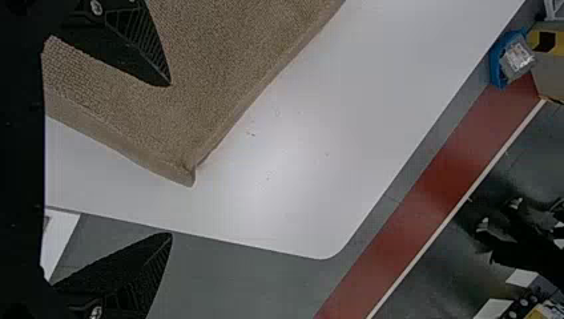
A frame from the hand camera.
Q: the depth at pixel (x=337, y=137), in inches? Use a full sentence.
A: The camera is separated from pixel (x=337, y=137) by 14.5 in.
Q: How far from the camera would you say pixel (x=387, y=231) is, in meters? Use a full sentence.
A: Pixel (x=387, y=231) is at a depth of 2.225 m.
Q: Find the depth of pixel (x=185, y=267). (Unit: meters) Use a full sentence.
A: The camera is separated from pixel (x=185, y=267) by 1.405 m.
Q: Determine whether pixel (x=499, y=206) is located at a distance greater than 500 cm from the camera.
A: no
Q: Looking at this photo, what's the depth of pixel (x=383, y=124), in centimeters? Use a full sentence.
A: The range from the camera to pixel (x=383, y=124) is 39.9 cm.
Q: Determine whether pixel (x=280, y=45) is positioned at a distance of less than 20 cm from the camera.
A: no
